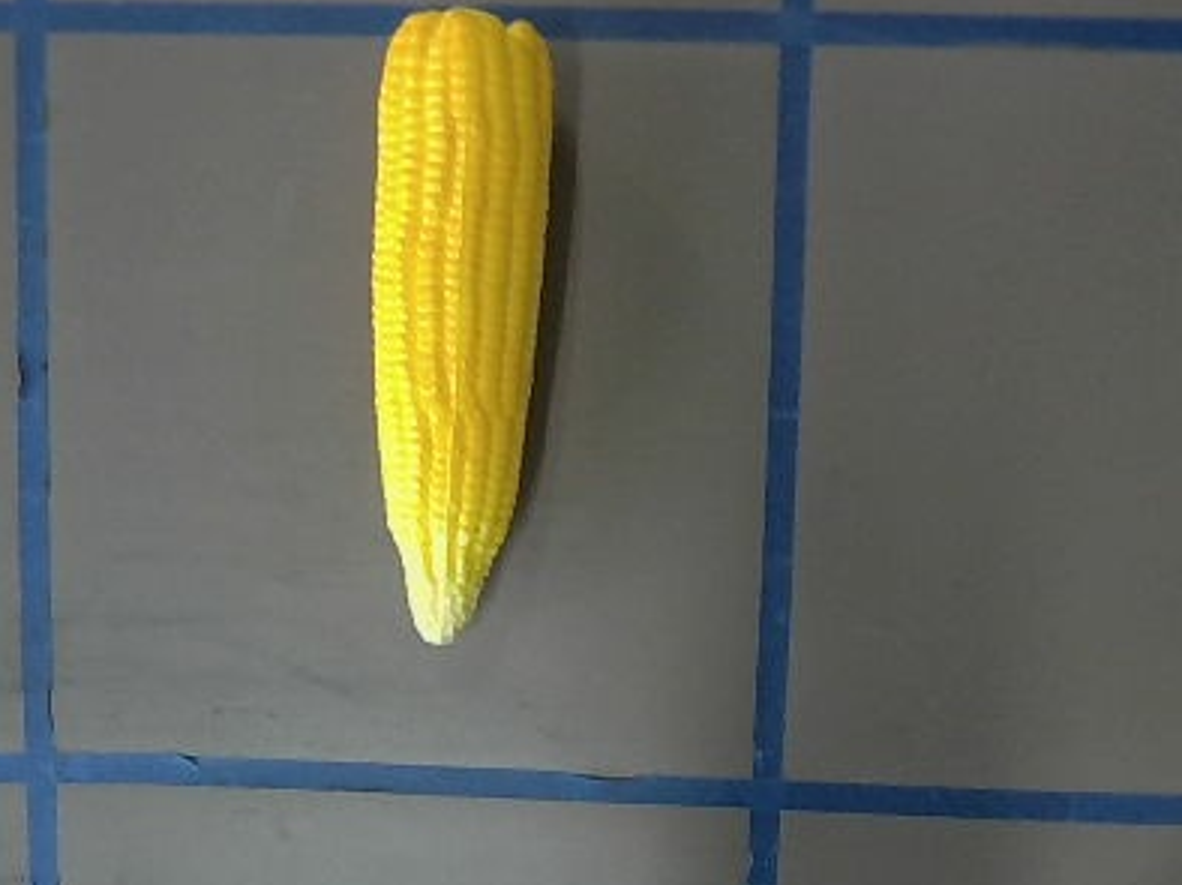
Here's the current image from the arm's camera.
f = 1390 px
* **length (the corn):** 19 centimeters
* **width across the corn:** 5 centimeters
